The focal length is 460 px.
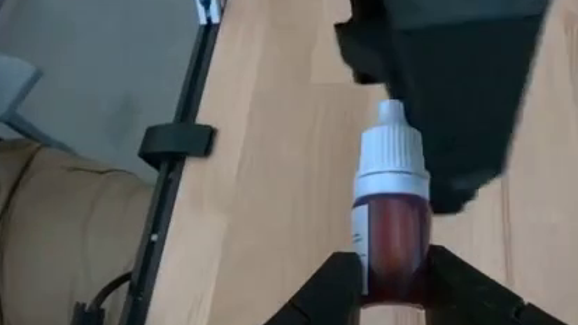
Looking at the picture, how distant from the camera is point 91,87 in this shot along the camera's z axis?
1.550 meters

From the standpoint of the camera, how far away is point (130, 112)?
1.444 meters

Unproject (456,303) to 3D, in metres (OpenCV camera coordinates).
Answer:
(0.029, 0.024, 0.074)

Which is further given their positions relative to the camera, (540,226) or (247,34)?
(247,34)

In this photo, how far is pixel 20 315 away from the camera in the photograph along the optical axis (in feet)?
1.854

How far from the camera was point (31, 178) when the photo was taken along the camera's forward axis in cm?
66.1

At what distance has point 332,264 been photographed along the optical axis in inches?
3.63

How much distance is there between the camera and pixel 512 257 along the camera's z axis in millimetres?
247

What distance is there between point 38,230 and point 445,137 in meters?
0.635

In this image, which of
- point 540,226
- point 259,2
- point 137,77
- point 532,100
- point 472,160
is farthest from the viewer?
point 137,77

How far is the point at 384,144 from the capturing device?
0.326 ft

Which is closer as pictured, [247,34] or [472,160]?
[472,160]

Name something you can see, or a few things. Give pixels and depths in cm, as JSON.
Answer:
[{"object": "small red bottle", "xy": [389, 234], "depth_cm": 9.1}]

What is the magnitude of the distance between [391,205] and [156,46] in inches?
61.78

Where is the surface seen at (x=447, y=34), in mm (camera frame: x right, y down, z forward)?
(30, -24, 82)

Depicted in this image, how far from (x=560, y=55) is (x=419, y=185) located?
0.268 m

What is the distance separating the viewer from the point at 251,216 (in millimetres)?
310

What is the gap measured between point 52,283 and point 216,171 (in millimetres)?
358
